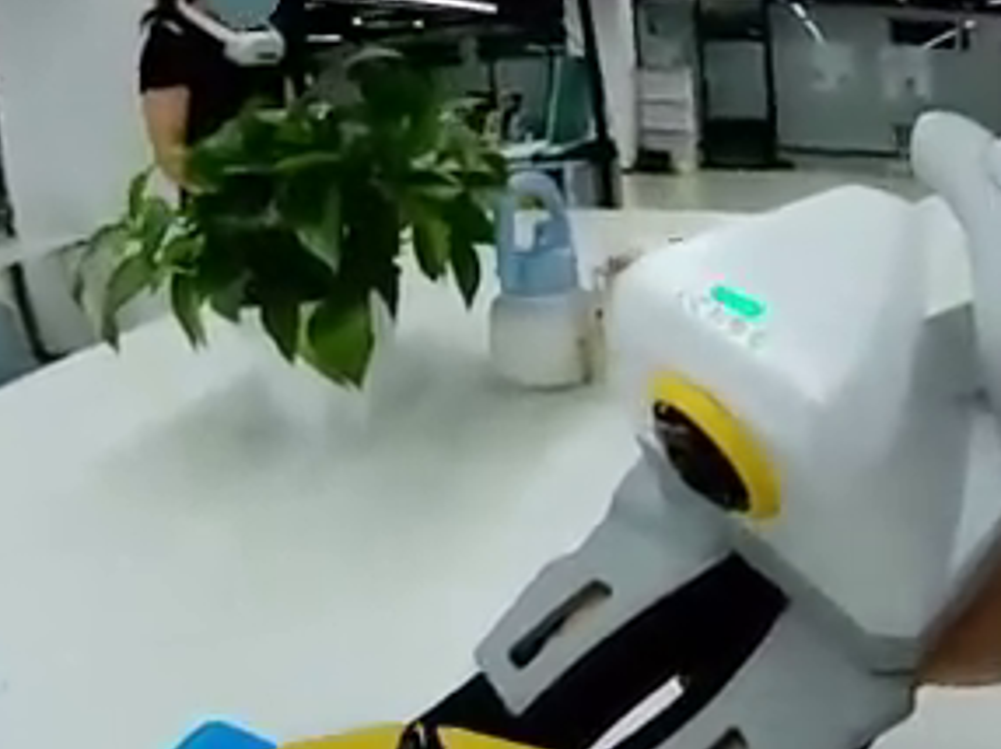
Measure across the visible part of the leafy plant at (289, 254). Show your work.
Real size: about 33.4 cm
Edge pixels: (178, 323), (479, 138)
Size in pixels = sqrt((479 - 178)^2 + (323 - 138)^2) = 353 px
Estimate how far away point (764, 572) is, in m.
0.130
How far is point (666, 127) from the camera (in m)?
5.493
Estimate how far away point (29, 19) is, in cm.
277.4
